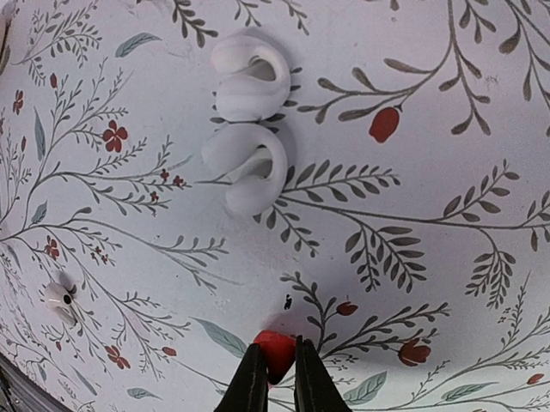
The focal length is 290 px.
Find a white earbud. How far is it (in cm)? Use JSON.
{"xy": [235, 142], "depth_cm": 8.0}
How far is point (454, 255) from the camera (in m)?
0.079
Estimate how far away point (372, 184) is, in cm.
8.3
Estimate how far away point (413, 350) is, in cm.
8.8
